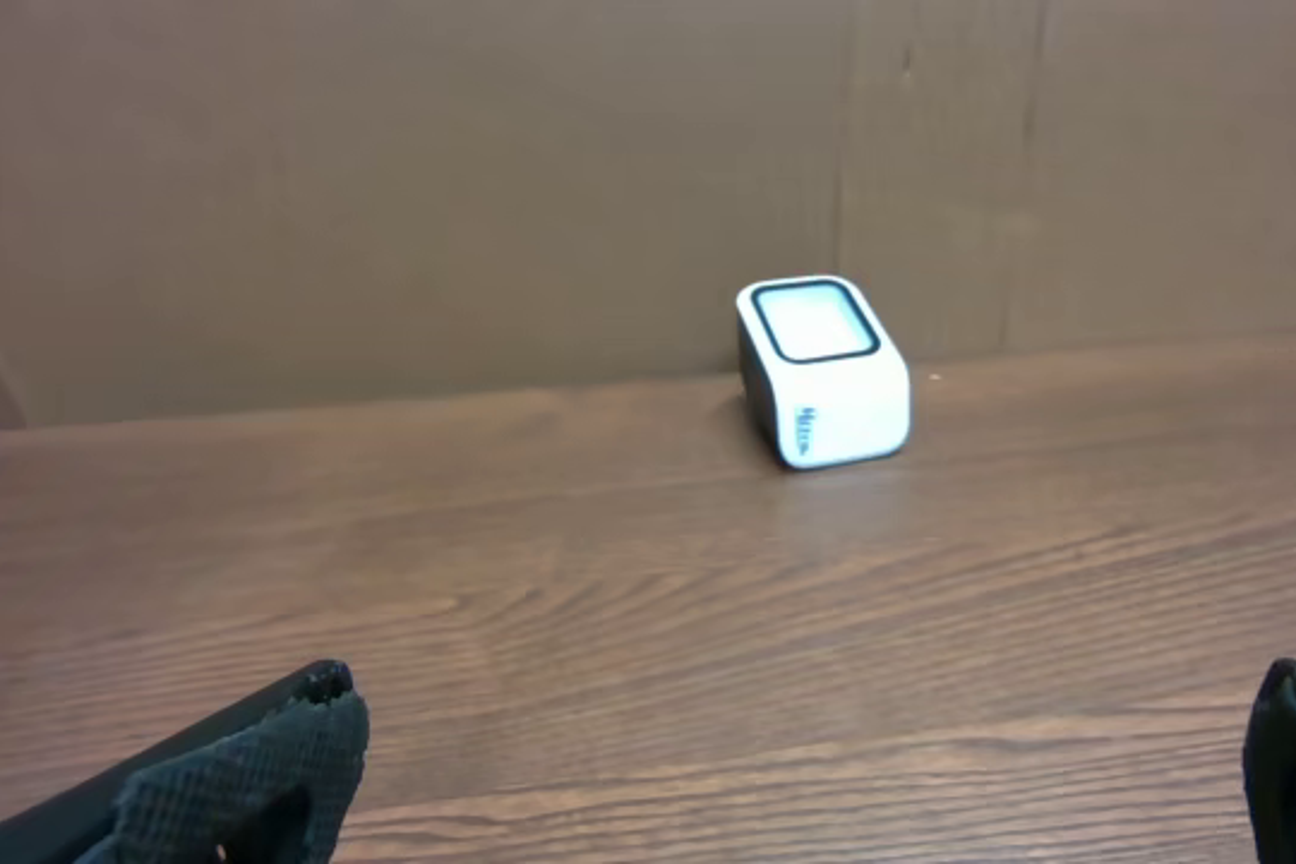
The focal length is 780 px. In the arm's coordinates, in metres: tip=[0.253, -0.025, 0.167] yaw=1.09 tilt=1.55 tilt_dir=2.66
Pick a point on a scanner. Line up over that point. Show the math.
Scanner: pixel (822, 368)
Spot straight below the gripper: below the image
Gap right in the image ≈ 0.037 m
Gap up in the image ≈ 0.374 m
Image right, in the arm's axes = (cos(yaw), sin(yaw)) = (cos(1.09), sin(1.09)) = (0.462, 0.887)
Image up, in the arm's axes = (-sin(yaw), cos(yaw)) = (-0.887, 0.462)
Move = gap right * image right + gap up * image up = 0.037 * (0.462, 0.887) + 0.374 * (-0.887, 0.462) = (-0.315, 0.206) m
Target = tip + move = (0.253, -0.025) + (-0.315, 0.206) = (-0.062, 0.181) m
Distance to move = sqrt((-0.315)^2 + 0.206^2) = 0.376 m
Lined up before the move (within 0.02 m)? 0.376 >= 0.02, so no
